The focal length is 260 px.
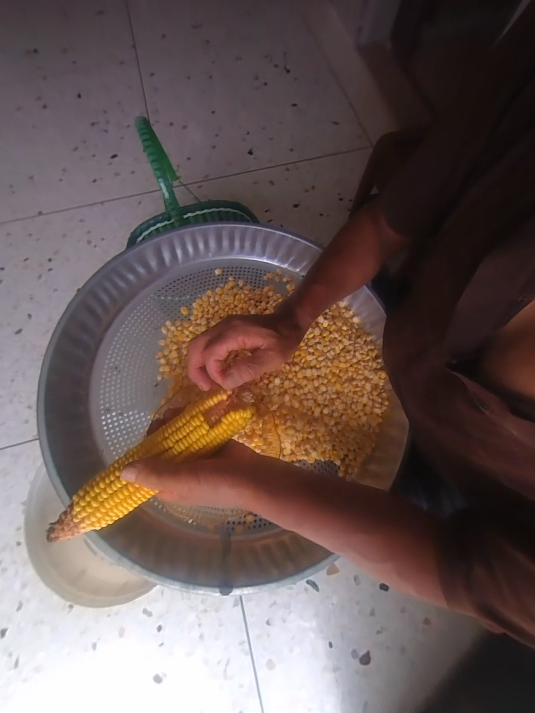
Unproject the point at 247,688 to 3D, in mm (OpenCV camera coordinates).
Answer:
(-52, 846, 658)

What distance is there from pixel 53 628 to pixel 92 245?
4.029ft

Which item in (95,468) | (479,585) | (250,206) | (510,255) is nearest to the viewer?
(510,255)

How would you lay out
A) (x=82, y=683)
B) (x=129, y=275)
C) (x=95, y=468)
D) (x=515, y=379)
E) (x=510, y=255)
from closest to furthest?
(x=510, y=255), (x=515, y=379), (x=95, y=468), (x=129, y=275), (x=82, y=683)

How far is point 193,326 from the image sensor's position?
0.41m

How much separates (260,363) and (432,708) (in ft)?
3.33

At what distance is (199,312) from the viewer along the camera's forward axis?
16.82 inches

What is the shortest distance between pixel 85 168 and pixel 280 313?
144.3 cm

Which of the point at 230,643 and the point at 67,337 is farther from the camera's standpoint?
the point at 230,643

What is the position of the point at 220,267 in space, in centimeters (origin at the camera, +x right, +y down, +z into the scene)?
(-8.5, -16.0, 46.3)

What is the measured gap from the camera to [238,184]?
1.13 m

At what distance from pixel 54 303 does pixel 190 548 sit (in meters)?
1.03

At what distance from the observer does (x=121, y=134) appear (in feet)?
4.12

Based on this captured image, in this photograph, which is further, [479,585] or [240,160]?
[240,160]

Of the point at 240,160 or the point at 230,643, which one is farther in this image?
the point at 240,160

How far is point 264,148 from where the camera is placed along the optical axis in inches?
46.44

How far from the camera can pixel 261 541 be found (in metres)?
0.35

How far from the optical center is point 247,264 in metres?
0.47

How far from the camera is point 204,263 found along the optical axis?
1.492 feet

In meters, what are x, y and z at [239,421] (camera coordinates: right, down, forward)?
(-0.031, 0.073, 0.291)

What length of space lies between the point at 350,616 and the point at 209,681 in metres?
0.40

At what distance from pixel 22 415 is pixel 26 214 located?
86.6 centimetres

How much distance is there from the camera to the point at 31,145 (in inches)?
51.31
